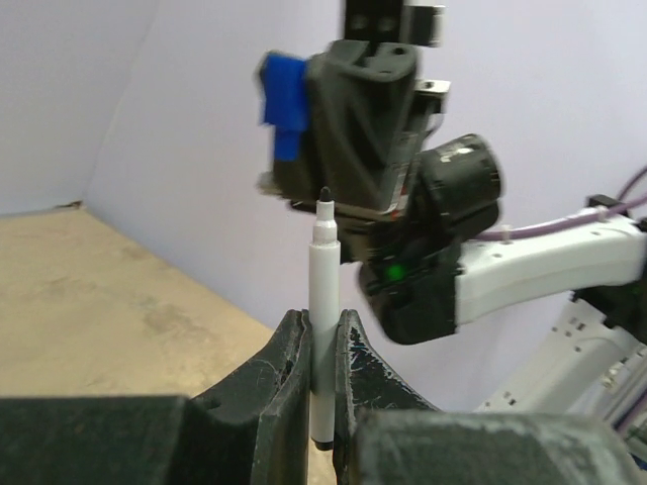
The distance from the camera to the blue cap at (281, 106) is 14.5 centimeters.
Pixel (615, 176) lies at roughly 65.0 centimeters from the camera.
Straight-line distance, the white pen at (325, 292) to the blue cap at (281, 106): 6.4 centimeters.
